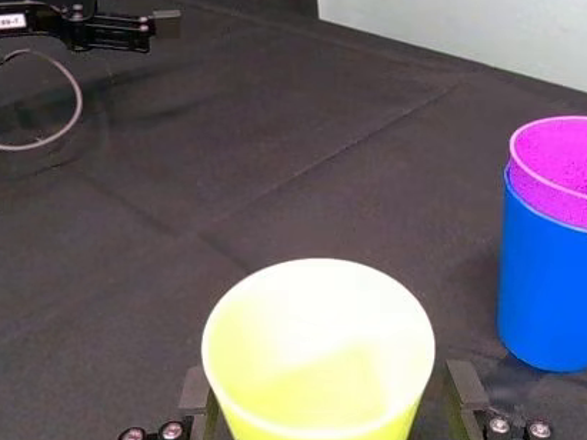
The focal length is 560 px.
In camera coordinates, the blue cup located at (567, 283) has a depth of 20.5 centimetres.
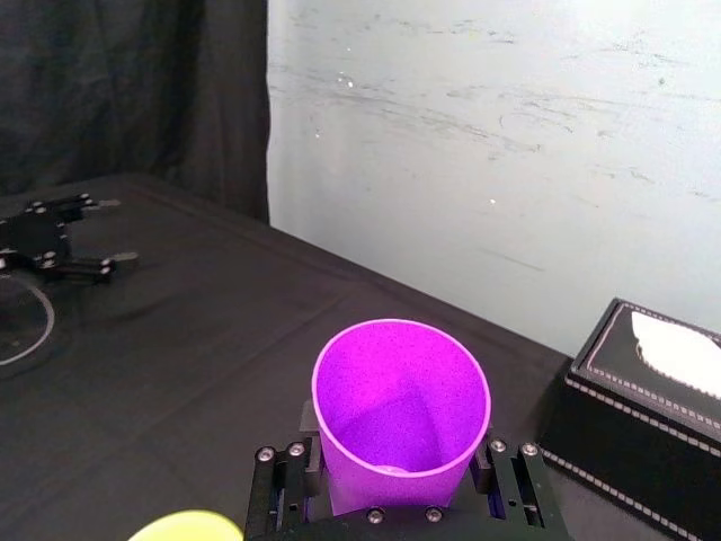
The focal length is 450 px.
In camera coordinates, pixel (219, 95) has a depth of 86.8 centimetres.
